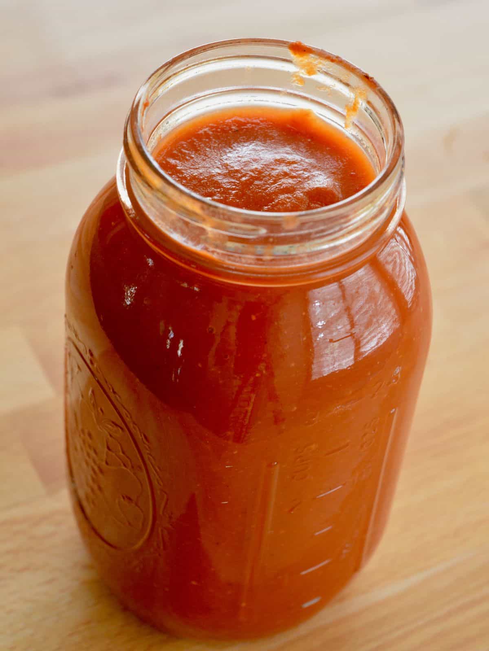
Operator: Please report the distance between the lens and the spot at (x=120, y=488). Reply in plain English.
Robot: From the lens, the spot at (x=120, y=488) is about 40.6 centimeters away.
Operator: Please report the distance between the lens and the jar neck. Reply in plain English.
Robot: From the lens, the jar neck is about 33.6 centimeters away.
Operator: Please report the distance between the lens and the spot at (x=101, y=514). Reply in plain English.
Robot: From the lens, the spot at (x=101, y=514) is about 42.6 centimeters away.
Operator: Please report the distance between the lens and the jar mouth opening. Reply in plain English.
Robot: From the lens, the jar mouth opening is about 33.4 centimeters away.
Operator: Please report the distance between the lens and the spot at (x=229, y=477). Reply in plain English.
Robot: From the lens, the spot at (x=229, y=477) is about 37.4 centimeters away.
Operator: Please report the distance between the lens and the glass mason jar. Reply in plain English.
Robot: From the lens, the glass mason jar is about 35.1 centimeters away.
